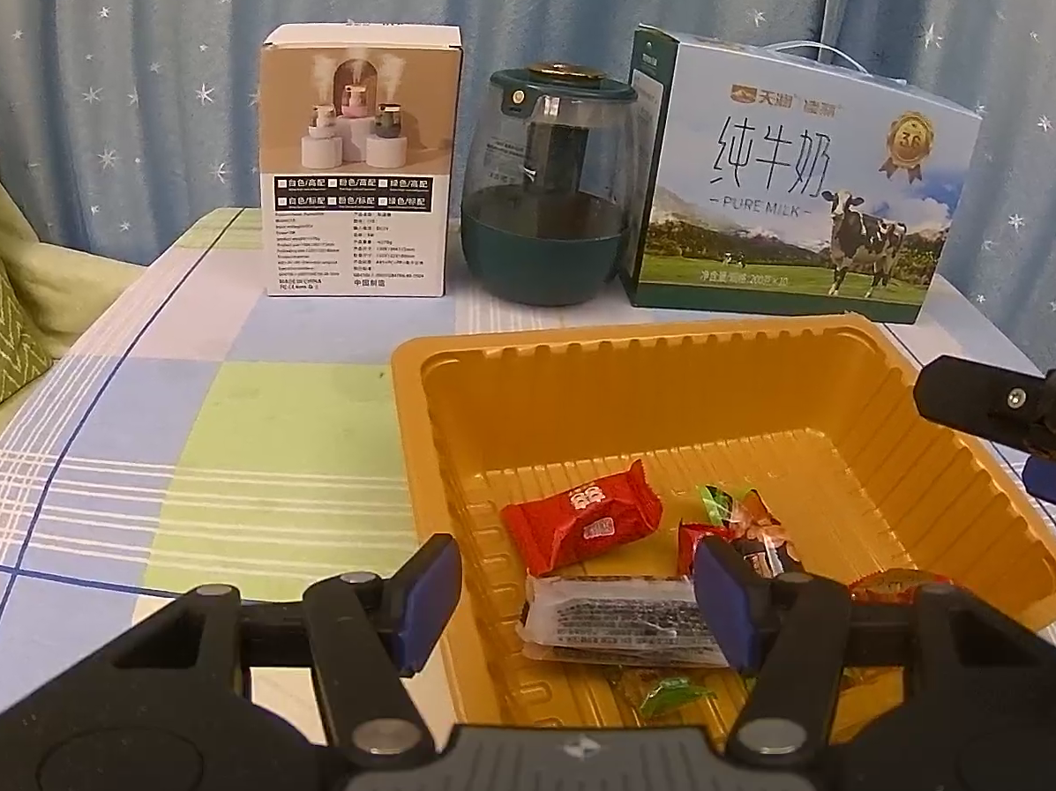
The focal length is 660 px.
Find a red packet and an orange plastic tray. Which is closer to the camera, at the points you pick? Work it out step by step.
Red packet: at (580, 522), depth ≈ 27.2 cm
Orange plastic tray: at (775, 376), depth ≈ 35.2 cm
Compare the depths: 27.2 < 35.2
Closer: red packet
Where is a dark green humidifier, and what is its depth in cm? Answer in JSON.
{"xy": [550, 182], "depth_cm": 42.8}
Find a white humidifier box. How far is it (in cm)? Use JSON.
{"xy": [360, 174], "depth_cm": 40.4}
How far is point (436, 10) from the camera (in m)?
0.639
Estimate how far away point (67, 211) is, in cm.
88.6
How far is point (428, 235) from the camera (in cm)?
44.0
